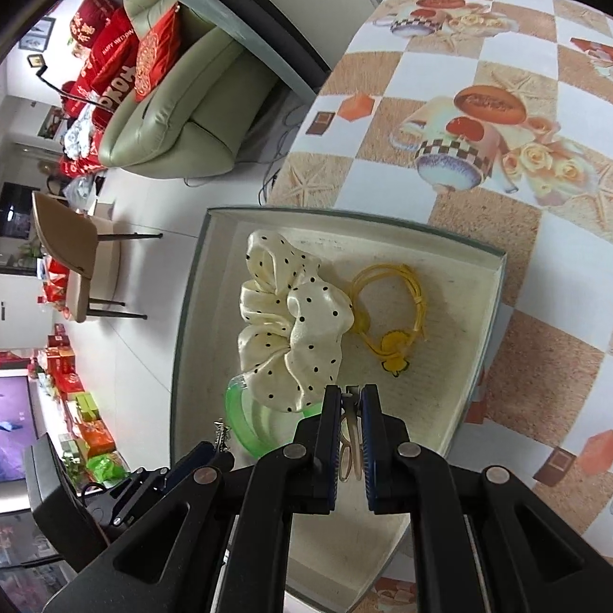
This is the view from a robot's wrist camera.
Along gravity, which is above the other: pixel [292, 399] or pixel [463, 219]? pixel [292, 399]
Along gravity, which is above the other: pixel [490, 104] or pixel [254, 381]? pixel [254, 381]
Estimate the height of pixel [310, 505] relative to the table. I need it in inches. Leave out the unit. 4
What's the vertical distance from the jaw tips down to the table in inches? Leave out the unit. 2
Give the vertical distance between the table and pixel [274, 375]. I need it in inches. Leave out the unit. 2
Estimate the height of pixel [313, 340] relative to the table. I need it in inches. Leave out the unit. 2
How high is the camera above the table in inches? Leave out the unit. 7
